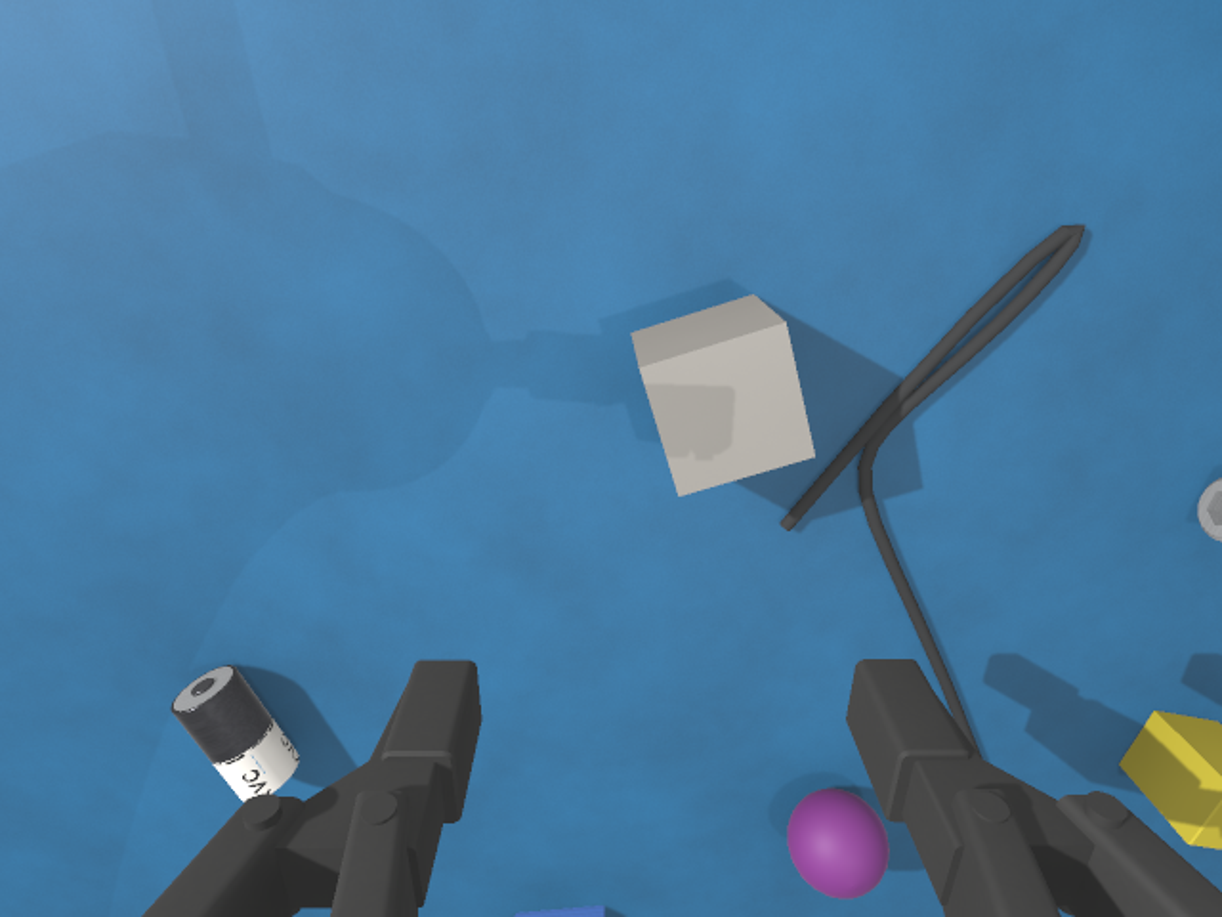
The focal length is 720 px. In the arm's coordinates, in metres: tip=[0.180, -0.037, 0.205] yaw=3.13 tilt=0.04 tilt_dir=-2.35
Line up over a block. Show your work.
Block: pixel (1180, 774)
Spot straight below the gripper: (624, 410)
Gap right in the picture ≈ 0.234 m
Gap up in the picture ≈ -0.155 m
Picture right, in the arm's axes = (cos(yaw), sin(yaw)) = (cos(3.13), sin(3.13)) = (-1.000, 0.012)
Picture up, in the arm's axes = (-sin(yaw), cos(yaw)) = (-0.012, -1.000)
Move = gap right × picture right + gap up × picture up = 0.234 × (-1.000, 0.012) + (-0.155) × (-0.012, -1.000) = (-0.232, 0.158) m
Goal = tip + move = (0.180, -0.037) + (-0.232, 0.158) = (-0.052, 0.121) m
Distance to move = √((-0.232)² + 0.158²) = 0.281 m
Lined up before the move (within 0.02 m)? 0.281 ≥ 0.02, so no
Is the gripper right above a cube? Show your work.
Cube: pixel (724, 394)
Spot straight below the gripper: (624, 410)
Gap right in the picture ≈ 0.027 m
Gap up in the picture ≈ 0.020 m
Picture right, in the arm's axes = (cos(yaw), sin(yaw)) = (cos(3.13), sin(3.13)) = (-1.000, 0.012)
Picture up, in the arm's axes = (-sin(yaw), cos(yaw)) = (-0.012, -1.000)
Move = gap right × picture right + gap up × picture up = 0.027 × (-1.000, 0.012) + 0.020 × (-0.012, -1.000) = (-0.027, -0.020) m
Goal = tip + move = (0.180, -0.037) + (-0.027, -0.020) = (0.153, -0.057) m
Distance to move = √((-0.027)² + (-0.020)²) = 0.034 m
Lined up (within 0.02 m)? 0.034 ≥ 0.02, so no
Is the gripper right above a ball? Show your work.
Ball: pixel (837, 843)
Spot straight below the gripper: (624, 410)
Gap right in the picture ≈ 0.088 m
Gap up in the picture ≈ -0.178 m
Picture right, in the arm's axes = (cos(yaw), sin(yaw)) = (cos(3.13), sin(3.13)) = (-1.000, 0.012)
Picture up, in the arm's axes = (-sin(yaw), cos(yaw)) = (-0.012, -1.000)
Move = gap right × picture right + gap up × picture up = 0.088 × (-1.000, 0.012) + (-0.178) × (-0.012, -1.000) = (-0.086, 0.179) m
Goal = tip + move = (0.180, -0.037) + (-0.086, 0.179) = (0.094, 0.142) m
Distance to move = √((-0.086)² + 0.179²) = 0.199 m
Lined up (within 0.02 m)? 0.199 ≥ 0.02, so no
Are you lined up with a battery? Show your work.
Battery: pixel (235, 732)
Spot straight below the gripper: (624, 410)
Gap right in the picture ≈ -0.153 m
Gap up in the picture ≈ -0.123 m
Picture right, in the arm's axes = (cos(yaw), sin(yaw)) = (cos(3.13), sin(3.13)) = (-1.000, 0.012)
Picture up, in the arm's axes = (-sin(yaw), cos(yaw)) = (-0.012, -1.000)
Move = gap right × picture right + gap up × picture up = -0.153 × (-1.000, 0.012) + (-0.123) × (-0.012, -1.000) = (0.154, 0.121) m
Goal = tip + move = (0.180, -0.037) + (0.154, 0.121) = (0.334, 0.084) m
Distance to move = √(0.154² + 0.121²) = 0.196 m
Lined up (within 0.02 m)? 0.196 ≥ 0.02, so no
